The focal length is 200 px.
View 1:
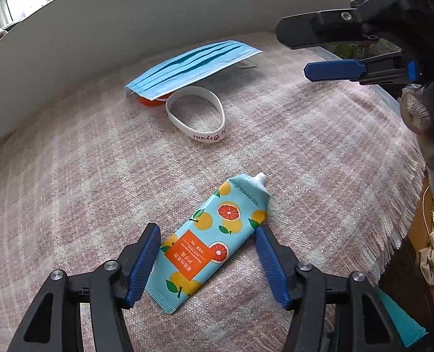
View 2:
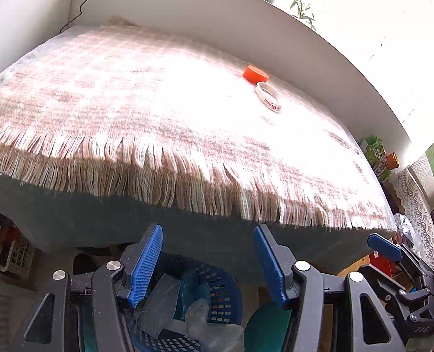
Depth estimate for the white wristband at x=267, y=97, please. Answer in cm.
27.8 centimetres
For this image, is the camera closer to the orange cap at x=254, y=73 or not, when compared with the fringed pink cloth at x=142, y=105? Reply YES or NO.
NO
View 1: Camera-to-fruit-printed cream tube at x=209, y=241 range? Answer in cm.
10.4 centimetres
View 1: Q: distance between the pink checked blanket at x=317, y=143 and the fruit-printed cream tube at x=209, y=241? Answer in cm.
11.8 centimetres
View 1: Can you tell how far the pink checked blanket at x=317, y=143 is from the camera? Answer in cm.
14.9 centimetres
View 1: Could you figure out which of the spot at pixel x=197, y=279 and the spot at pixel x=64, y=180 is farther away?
the spot at pixel x=64, y=180
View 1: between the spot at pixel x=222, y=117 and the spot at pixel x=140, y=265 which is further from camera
the spot at pixel x=222, y=117
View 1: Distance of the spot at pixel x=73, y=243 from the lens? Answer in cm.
10.6 centimetres
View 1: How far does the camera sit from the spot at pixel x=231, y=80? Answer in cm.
19.5 centimetres
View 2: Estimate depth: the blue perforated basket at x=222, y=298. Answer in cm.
38.8 centimetres
